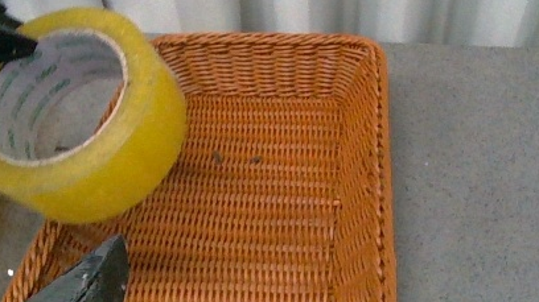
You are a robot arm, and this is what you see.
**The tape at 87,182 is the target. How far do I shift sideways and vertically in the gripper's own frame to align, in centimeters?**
10.7 cm to the left and 7.9 cm down

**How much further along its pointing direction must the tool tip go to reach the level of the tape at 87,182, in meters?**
0.131 m

